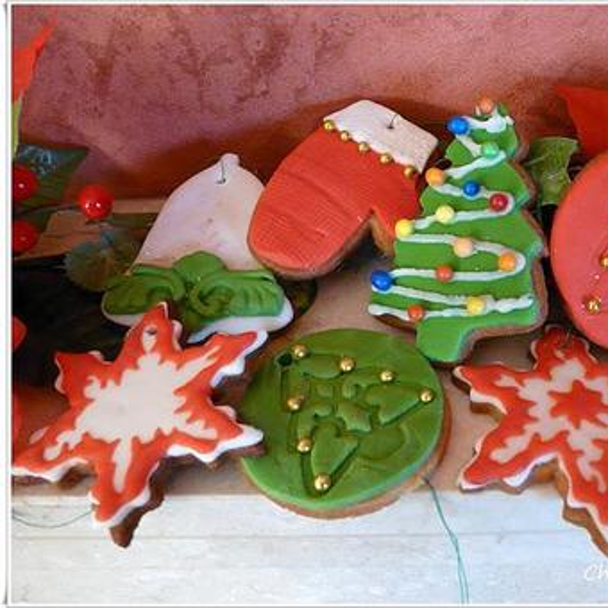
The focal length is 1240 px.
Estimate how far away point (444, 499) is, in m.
0.459
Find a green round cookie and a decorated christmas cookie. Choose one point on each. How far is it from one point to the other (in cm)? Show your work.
Green round cookie: pixel (342, 419), depth ≈ 45.6 cm
Decorated christmas cookie: pixel (467, 245), depth ≈ 46.4 cm
Gap in the image plane ≈ 7.9 cm
Depth gap = 46.4 - 45.6 = 0.8 cm
Total distance = √(gap in the image plane² + depth gap²) = √(7.9² + 0.8²) = 7.9 cm
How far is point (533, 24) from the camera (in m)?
0.490
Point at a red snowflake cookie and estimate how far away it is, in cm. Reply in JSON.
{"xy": [578, 430], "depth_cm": 45.2}
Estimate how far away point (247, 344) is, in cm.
46.0
